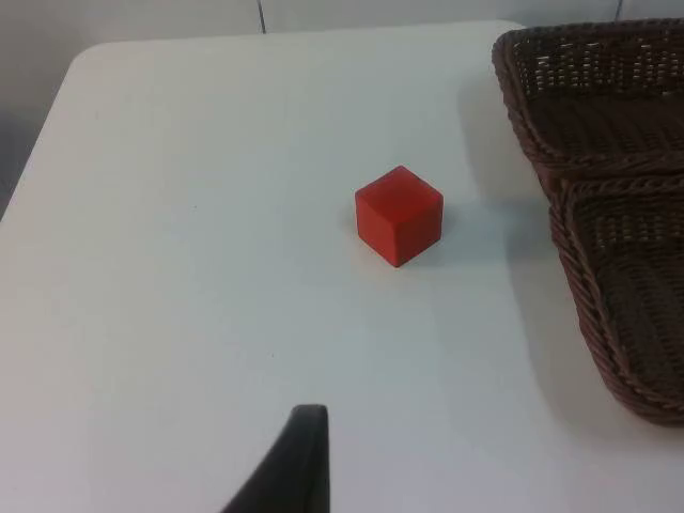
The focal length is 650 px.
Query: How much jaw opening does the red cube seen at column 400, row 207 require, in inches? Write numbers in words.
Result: Three inches
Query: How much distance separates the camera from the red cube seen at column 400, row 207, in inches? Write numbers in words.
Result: Nineteen inches
